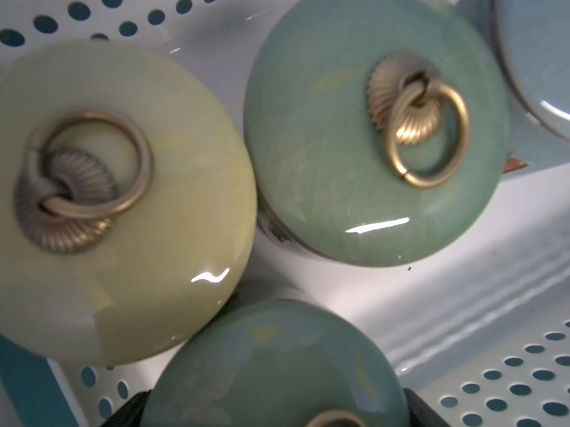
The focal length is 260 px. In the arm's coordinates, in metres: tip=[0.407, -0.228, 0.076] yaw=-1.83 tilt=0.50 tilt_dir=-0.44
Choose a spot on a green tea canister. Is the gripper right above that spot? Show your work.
Green tea canister: at (272, 381)
Going straight down, the gripper lands at: (276, 393)
Gap right in the image ≈ -0.004 m
Gap up in the image ≈ 0.018 m
Image right, in the arm's axes = (cos(yaw), sin(yaw)) = (cos(-1.83), sin(-1.83)) = (-0.256, -0.967)
Image up, in the arm's axes = (-sin(yaw), cos(yaw)) = (0.967, -0.256)
Move = gap right * image right + gap up * image up = -0.004 * (-0.256, -0.967) + 0.018 * (0.967, -0.256) = (0.018, -0.001) m
New position = tip + move = (0.407, -0.228) + (0.018, -0.001) = (0.425, -0.229) m
Distance to move = sqrt(0.018^2 + (-0.001)^2) = 0.018 m
Lined up (within 0.02 m)? 0.018 < 0.02, so yes
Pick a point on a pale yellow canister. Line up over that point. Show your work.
Pale yellow canister: at (95, 200)
Going straight down, the gripper lands at: (276, 393)
Gap right in the image ≈ -0.042 m
Gap up in the image ≈ 0.058 m
Image right, in the arm's axes = (cos(yaw), sin(yaw)) = (cos(-1.83), sin(-1.83)) = (-0.256, -0.967)
Image up, in the arm's axes = (-sin(yaw), cos(yaw)) = (0.967, -0.256)
Move = gap right * image right + gap up * image up = -0.042 * (-0.256, -0.967) + 0.058 * (0.967, -0.256) = (0.067, 0.026) m
New position = tip + move = (0.407, -0.228) + (0.067, 0.026) = (0.474, -0.202) m
Distance to move = sqrt(0.067^2 + 0.026^2) = 0.072 m
Lined up before the move (within 0.02 m)? 0.072 >= 0.02, so no
